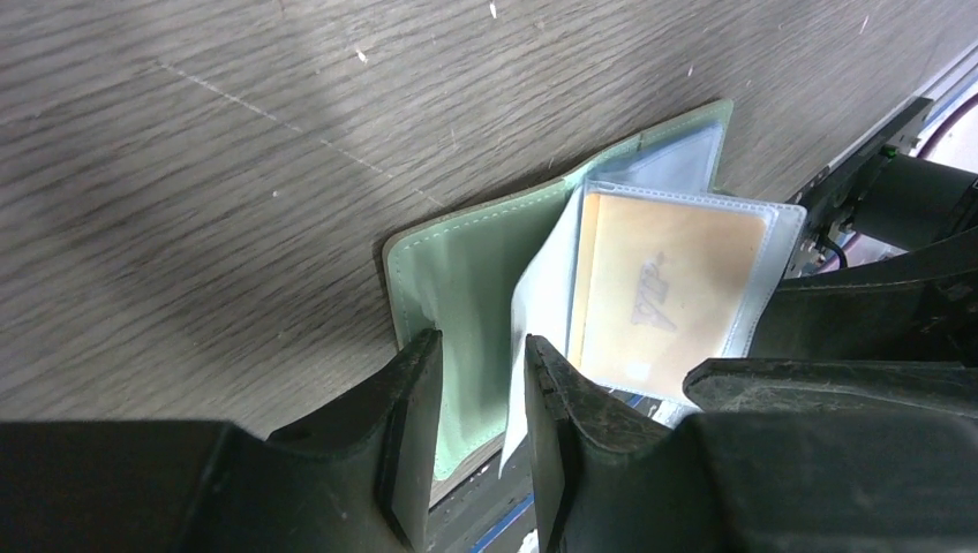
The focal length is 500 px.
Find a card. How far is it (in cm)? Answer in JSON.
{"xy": [667, 254], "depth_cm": 16.3}
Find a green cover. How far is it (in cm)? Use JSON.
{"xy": [457, 259], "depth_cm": 14.2}
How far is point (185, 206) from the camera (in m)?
0.092
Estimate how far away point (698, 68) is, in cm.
17.8
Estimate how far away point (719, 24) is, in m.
0.173
